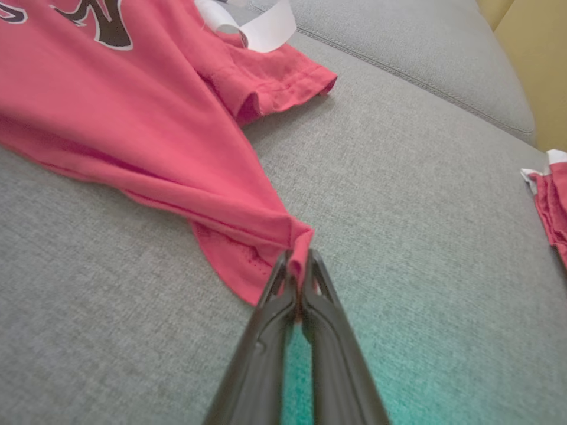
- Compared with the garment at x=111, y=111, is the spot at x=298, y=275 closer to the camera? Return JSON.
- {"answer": true}
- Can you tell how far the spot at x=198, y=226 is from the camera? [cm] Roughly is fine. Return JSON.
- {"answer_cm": 11}
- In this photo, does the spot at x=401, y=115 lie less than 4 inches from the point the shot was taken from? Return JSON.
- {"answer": false}
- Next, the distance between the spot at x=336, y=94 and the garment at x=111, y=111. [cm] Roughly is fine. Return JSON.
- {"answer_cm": 14}
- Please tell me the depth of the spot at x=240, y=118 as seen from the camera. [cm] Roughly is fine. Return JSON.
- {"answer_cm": 15}
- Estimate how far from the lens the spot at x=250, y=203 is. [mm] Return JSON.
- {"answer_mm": 118}
